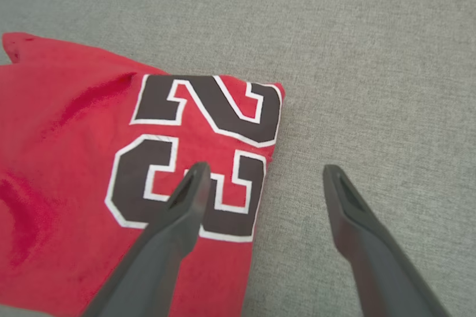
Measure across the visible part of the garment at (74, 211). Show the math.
True size ≈ 15.9 cm
Edge pixels: (54, 316), (107, 51)
Size in the image = √((107 - 54)² + (316 - 51)²) = 270 px
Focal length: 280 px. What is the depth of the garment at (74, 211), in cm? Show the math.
Distance = focal length × true size / size in the image = 280 × 15.9 / 270 = 16.5 cm
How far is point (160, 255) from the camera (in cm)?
6.9
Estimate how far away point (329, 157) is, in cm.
16.9
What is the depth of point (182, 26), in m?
0.23
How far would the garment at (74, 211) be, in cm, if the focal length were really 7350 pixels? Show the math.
Distance = focal length × true size / size in the image = 7350 × 15.9 / 270 = 432.8 cm
